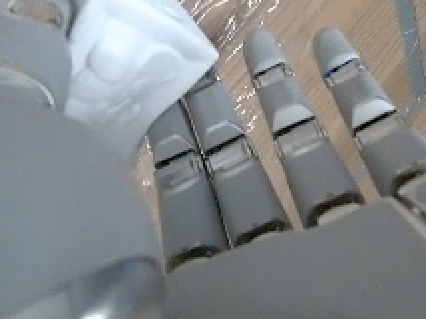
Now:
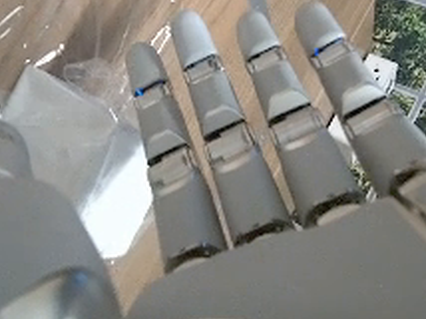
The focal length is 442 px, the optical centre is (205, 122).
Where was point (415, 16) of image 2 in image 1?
out of view
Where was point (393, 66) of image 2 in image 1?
out of view
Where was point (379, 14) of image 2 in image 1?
out of view
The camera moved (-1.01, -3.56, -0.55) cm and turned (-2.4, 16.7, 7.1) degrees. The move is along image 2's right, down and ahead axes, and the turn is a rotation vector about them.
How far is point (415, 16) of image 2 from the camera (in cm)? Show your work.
Match in image 1: out of view, so can't triangulate
Estimated depth ≈ 71.7 cm
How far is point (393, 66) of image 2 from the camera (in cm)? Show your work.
Match in image 1: out of view, so can't triangulate
Estimated depth ≈ 64.9 cm
